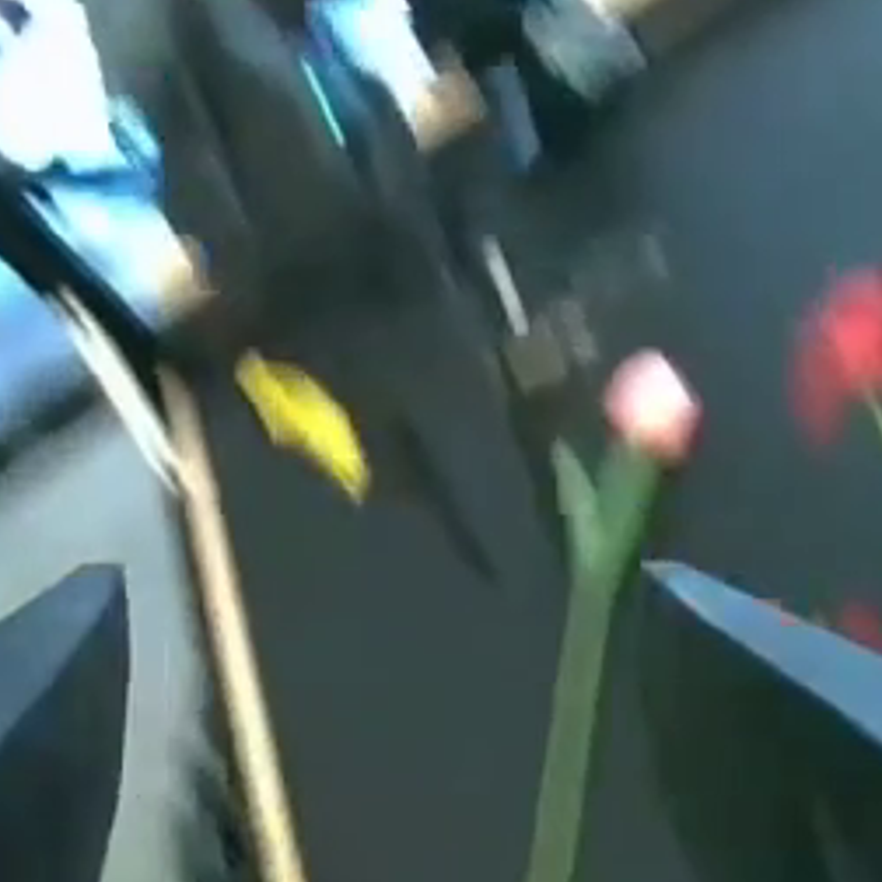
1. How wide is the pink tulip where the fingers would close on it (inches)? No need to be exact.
2 in
